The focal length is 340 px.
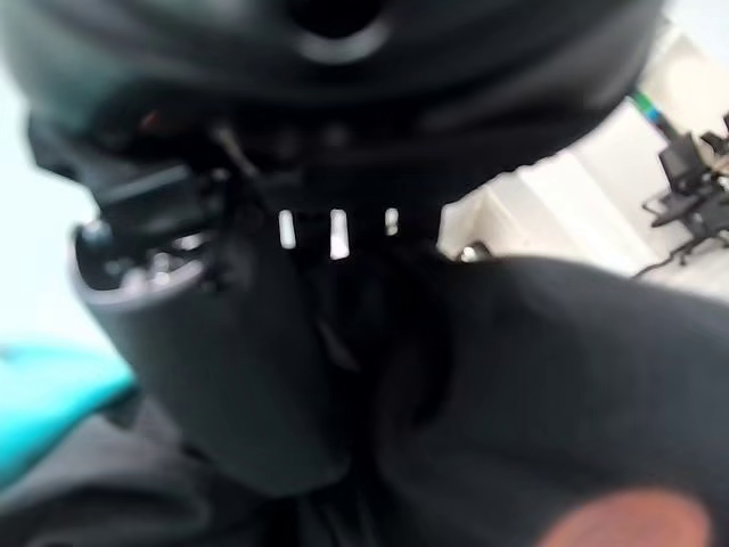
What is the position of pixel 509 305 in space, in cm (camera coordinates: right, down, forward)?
(3.3, 0.5, 7.7)

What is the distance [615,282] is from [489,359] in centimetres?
3.5

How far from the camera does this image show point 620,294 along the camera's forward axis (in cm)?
7.5

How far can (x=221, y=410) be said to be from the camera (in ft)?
0.240

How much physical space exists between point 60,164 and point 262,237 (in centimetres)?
3.6

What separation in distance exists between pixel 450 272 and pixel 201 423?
67mm

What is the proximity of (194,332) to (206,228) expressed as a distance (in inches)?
0.72

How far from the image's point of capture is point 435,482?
0.235ft

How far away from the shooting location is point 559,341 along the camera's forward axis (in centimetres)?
7.0

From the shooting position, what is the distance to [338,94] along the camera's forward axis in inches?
1.89

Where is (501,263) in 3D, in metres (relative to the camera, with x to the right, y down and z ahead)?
(0.034, -0.005, 0.086)

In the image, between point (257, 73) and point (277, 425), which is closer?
point (257, 73)

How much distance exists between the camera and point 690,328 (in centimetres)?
7.1

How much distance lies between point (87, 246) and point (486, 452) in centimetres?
8.1

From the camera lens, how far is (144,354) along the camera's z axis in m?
0.063

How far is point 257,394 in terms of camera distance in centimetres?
7.2

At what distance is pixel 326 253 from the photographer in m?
0.100

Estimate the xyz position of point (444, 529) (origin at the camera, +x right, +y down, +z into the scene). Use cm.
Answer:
(1.7, 5.1, 7.1)

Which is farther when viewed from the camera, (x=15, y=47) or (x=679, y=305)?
(x=679, y=305)

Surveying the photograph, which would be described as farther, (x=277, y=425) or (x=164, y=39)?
(x=277, y=425)
